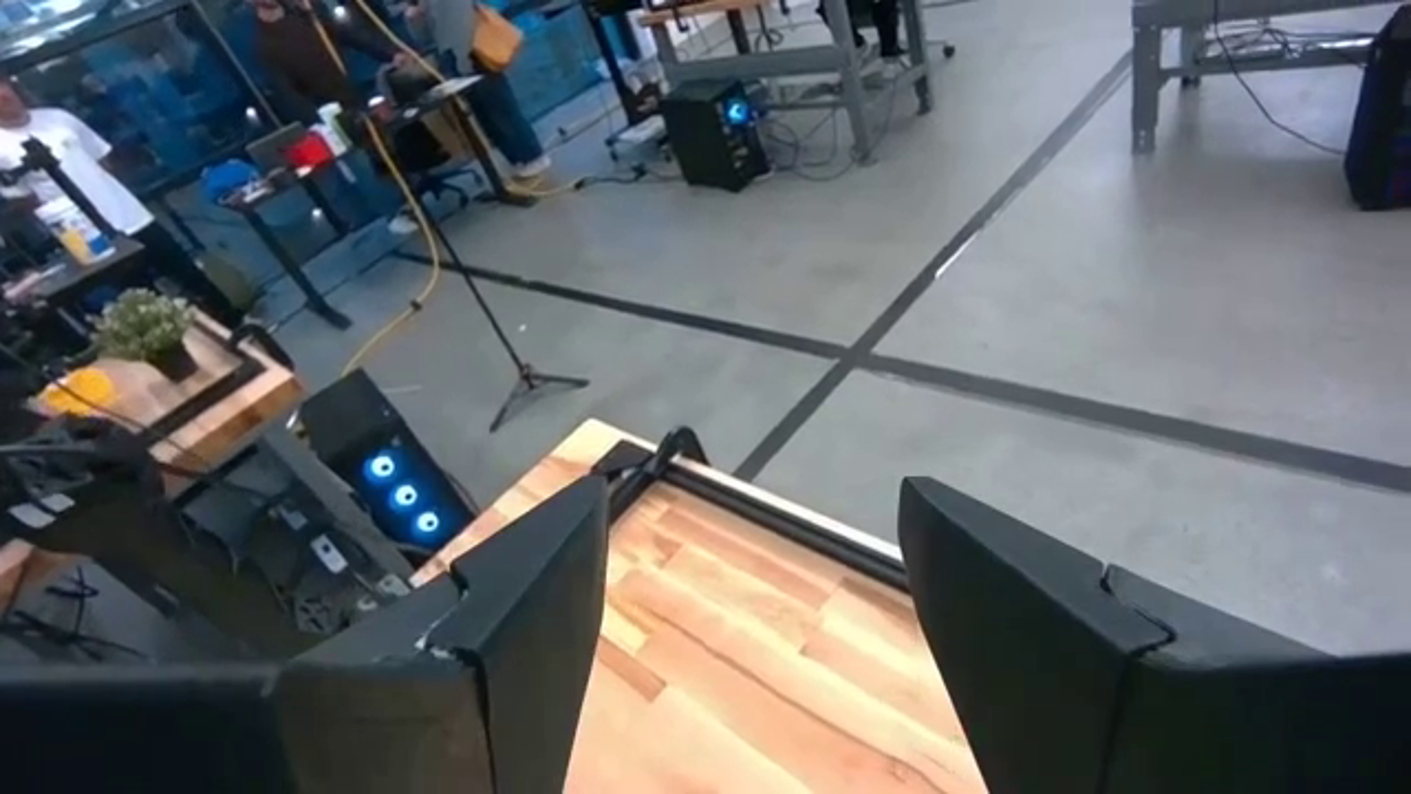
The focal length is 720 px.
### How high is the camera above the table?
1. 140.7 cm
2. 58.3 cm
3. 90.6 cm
2. 58.3 cm

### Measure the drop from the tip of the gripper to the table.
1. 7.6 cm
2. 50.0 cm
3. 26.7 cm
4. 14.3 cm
2. 50.0 cm

